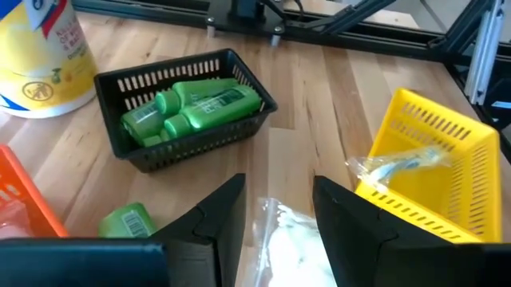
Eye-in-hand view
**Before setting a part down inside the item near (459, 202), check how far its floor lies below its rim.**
0.053 m

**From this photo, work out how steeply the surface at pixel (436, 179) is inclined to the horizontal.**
5 deg

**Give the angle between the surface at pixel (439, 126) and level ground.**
79 deg

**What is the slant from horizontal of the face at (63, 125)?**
0 deg

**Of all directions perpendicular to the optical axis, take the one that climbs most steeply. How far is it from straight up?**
52 deg

